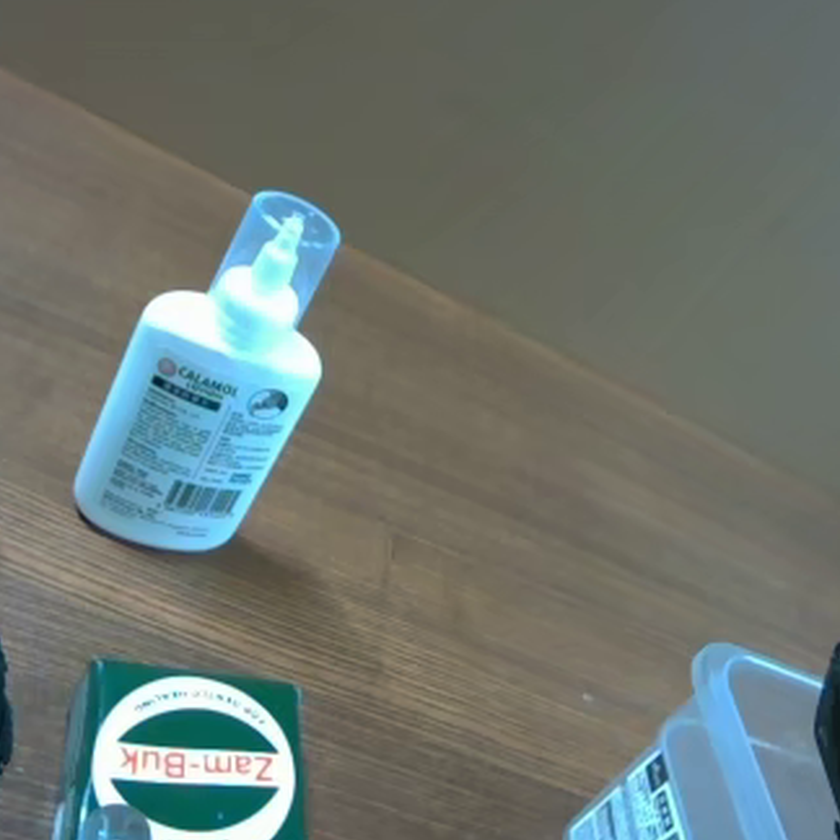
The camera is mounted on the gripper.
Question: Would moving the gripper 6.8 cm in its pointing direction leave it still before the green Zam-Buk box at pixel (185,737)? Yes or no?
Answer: yes

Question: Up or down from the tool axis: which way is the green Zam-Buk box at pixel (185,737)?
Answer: down

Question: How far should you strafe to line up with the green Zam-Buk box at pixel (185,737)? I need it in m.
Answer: 0.066 m left

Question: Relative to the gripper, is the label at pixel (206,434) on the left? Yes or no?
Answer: yes

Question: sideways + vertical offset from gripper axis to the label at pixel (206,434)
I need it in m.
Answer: 0.072 m left / 0.068 m down

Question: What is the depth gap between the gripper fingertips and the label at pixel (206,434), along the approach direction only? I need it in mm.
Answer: 177 mm

